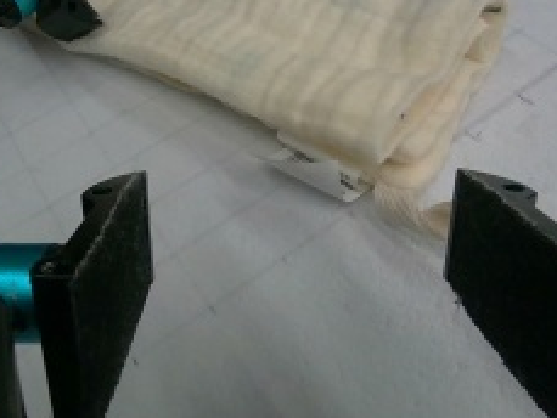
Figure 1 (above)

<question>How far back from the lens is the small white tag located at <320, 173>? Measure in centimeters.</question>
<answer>15.4 cm</answer>
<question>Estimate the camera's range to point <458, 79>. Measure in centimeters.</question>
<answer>17.0 cm</answer>
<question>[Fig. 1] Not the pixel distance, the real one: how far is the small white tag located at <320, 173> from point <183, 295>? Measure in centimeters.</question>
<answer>5.2 cm</answer>
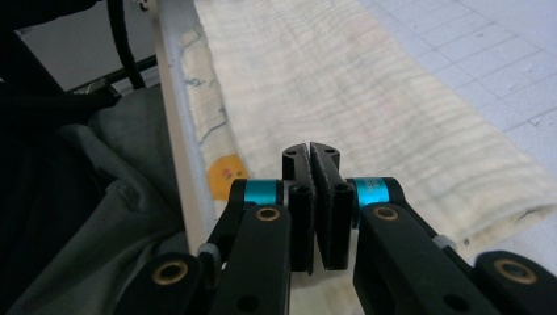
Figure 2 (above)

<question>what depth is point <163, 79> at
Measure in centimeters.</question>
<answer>26.7 cm</answer>
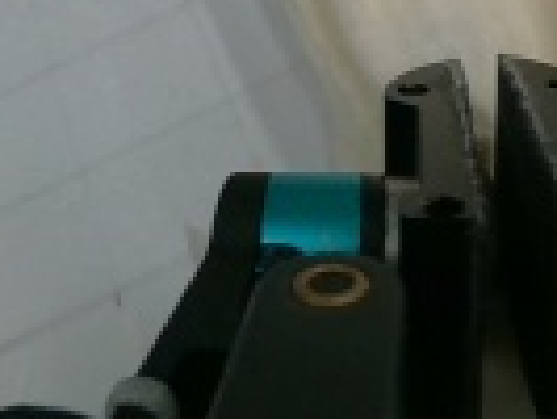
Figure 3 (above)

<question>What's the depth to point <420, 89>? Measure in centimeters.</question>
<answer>9.8 cm</answer>
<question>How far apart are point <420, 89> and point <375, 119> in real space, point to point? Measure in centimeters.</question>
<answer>1.7 cm</answer>
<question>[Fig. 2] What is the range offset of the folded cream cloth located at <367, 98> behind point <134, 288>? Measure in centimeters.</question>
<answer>14.6 cm</answer>
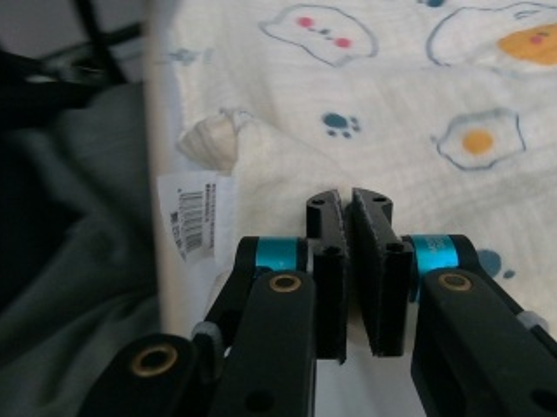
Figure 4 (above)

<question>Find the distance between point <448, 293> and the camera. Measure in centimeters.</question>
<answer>6.5 cm</answer>
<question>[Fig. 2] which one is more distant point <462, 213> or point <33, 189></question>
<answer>Point <33, 189></answer>
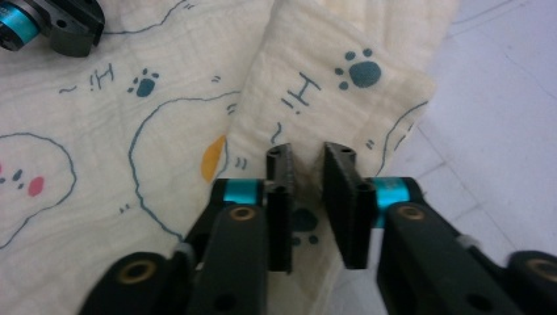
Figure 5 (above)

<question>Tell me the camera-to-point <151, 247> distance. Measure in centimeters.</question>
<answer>11.0 cm</answer>
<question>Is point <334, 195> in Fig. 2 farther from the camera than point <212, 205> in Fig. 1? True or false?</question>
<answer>False</answer>
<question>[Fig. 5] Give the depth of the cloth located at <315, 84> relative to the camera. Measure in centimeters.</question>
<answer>10.0 cm</answer>
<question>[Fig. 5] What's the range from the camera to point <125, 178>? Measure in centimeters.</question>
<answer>12.1 cm</answer>
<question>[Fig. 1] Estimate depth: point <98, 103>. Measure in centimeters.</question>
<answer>18.5 cm</answer>
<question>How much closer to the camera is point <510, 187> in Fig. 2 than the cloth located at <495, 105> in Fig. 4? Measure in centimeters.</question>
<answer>2.2 cm</answer>
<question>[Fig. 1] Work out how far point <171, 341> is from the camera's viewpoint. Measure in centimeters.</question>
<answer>13.7 cm</answer>
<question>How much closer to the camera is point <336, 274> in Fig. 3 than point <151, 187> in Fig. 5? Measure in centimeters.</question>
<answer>4.6 cm</answer>
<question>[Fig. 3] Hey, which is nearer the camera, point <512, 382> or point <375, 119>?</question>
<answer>Point <512, 382></answer>
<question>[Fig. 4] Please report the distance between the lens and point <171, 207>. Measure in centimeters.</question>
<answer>14.0 cm</answer>
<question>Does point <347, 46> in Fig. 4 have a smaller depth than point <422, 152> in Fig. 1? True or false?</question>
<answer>False</answer>
